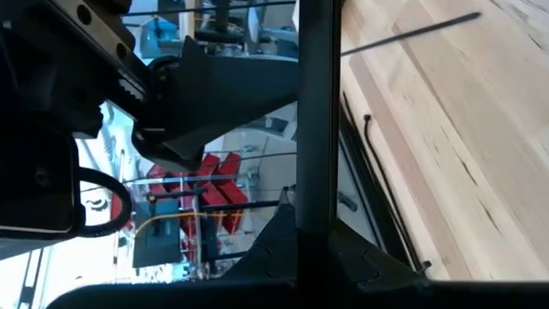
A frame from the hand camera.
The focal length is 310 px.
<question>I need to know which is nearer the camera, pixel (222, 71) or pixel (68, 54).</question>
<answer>Pixel (68, 54)</answer>
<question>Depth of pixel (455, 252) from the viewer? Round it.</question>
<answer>11 inches</answer>
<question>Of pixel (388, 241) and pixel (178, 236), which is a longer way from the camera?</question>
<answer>Pixel (178, 236)</answer>
